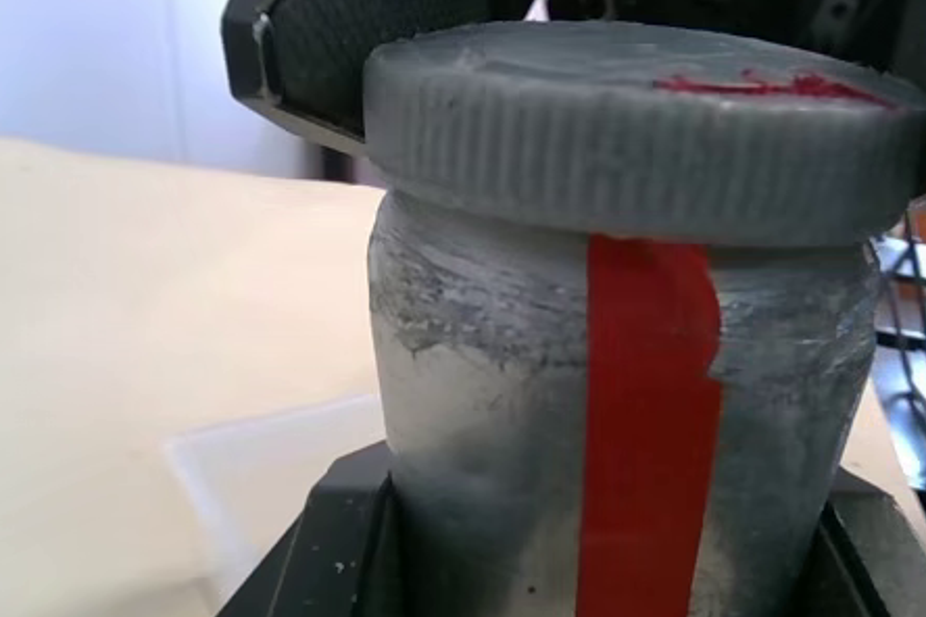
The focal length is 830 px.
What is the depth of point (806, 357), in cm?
6.2
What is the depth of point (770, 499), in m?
0.067
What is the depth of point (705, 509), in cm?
6.5
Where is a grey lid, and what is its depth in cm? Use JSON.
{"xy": [595, 128], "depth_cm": 5.5}
